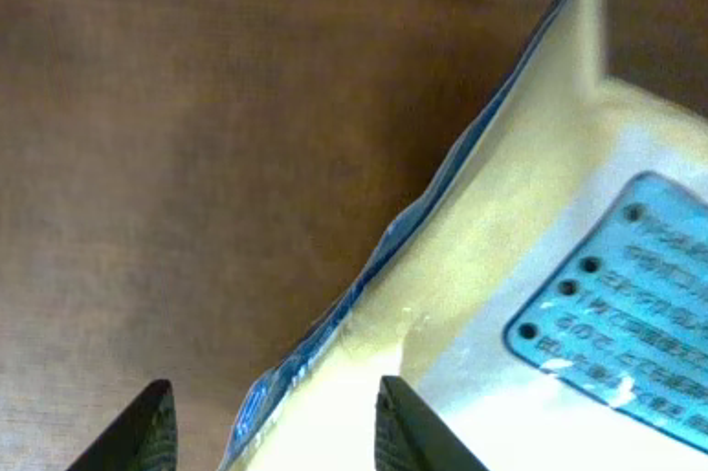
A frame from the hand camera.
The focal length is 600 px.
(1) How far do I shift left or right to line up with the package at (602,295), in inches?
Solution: The lateral move that lines the hand up with the package at (602,295) is 2.3 inches right.
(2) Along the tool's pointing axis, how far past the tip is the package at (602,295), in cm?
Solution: Measured along the approach axis, the fingertips are short of the package at (602,295) by 1.8 centimeters.
